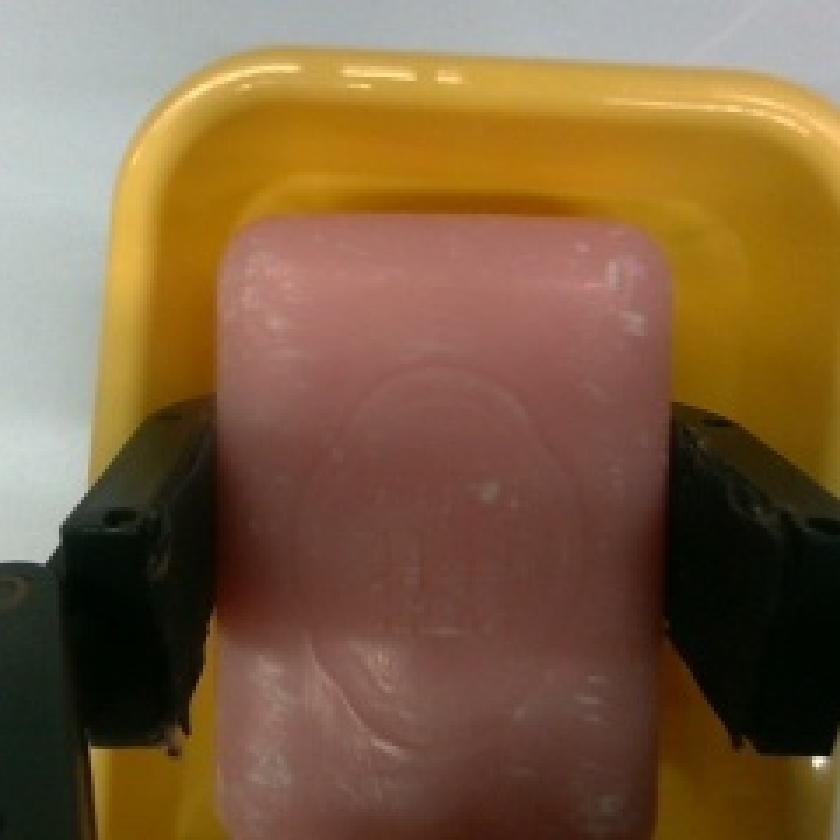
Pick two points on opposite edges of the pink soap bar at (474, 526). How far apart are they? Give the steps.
True size ~ 4.5 cm
Edge pixels: (222, 526), (663, 526)
Size in the image = 663 - 222 = 441 px
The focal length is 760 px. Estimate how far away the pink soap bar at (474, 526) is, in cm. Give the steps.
Distance = focal length * true size / size in the image = 760 * 4.5 / 441 = 7.8 cm
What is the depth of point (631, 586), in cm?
7.6
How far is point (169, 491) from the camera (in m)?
0.070
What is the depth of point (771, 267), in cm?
9.6
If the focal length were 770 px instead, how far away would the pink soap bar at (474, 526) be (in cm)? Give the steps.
Distance = focal length * true size / size in the image = 770 * 4.5 / 441 = 7.9 cm
